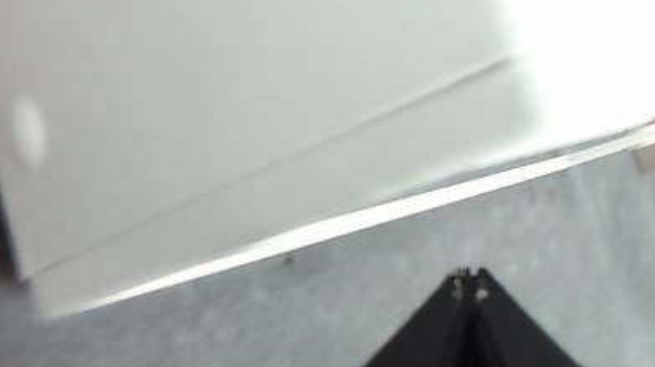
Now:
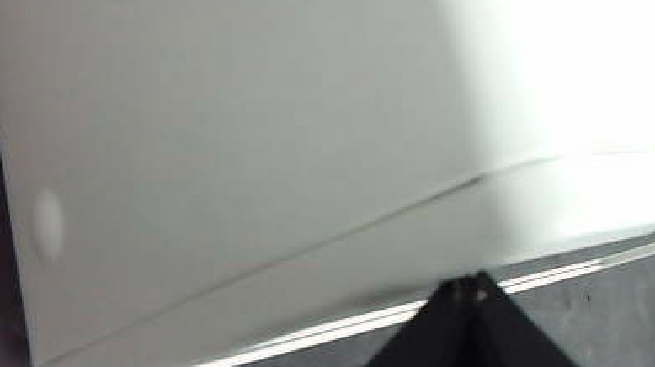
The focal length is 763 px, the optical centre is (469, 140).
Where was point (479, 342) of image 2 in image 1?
on the gripper
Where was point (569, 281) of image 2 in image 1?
[537, 179]
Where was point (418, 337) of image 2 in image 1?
on the gripper
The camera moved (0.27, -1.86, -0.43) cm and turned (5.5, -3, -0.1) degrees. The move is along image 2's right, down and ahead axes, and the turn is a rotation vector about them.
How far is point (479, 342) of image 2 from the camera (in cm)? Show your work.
Match in image 1: it moves with the camera, so can't triangulate
Estimated depth ≈ 10.6 cm
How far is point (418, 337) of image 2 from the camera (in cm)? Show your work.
Match in image 1: it moves with the camera, so can't triangulate
Estimated depth ≈ 10.3 cm
